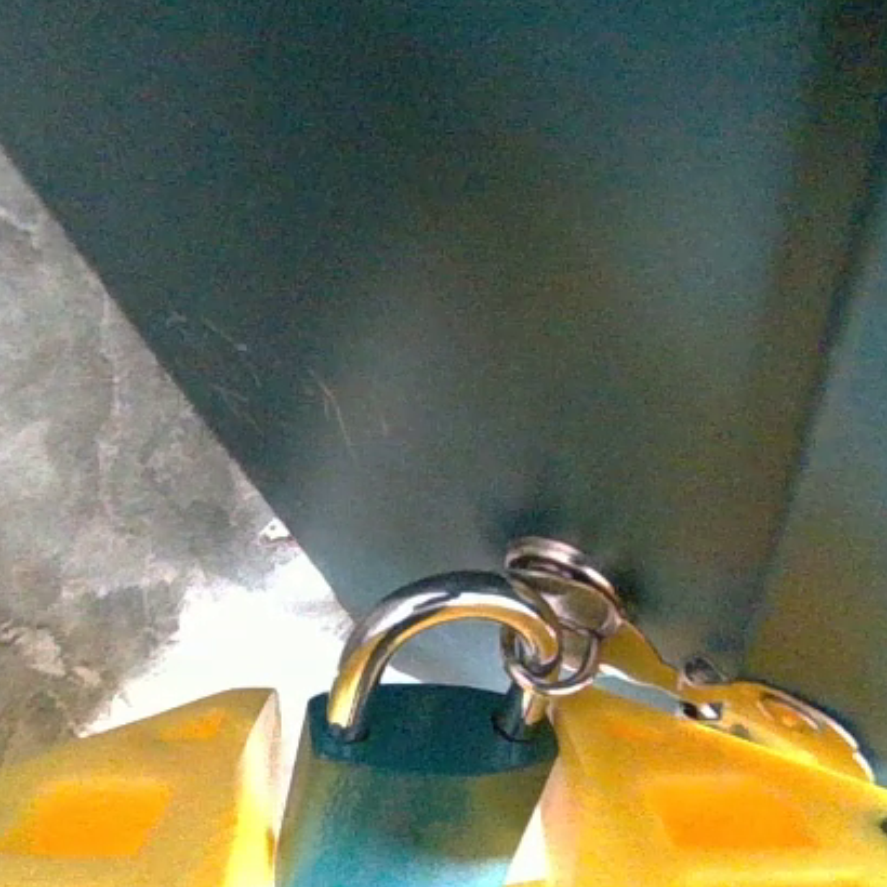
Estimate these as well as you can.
### In your own frame, how far and which ways do you need to move to touch the shackle? Answer in a sentence.
You'd move 0.4cm to the right, 2.4cm up and 0.7cm back.

### Tell me how far the end effector's fingertips are from the padlock. Tell me briefly.
approx 1.4cm

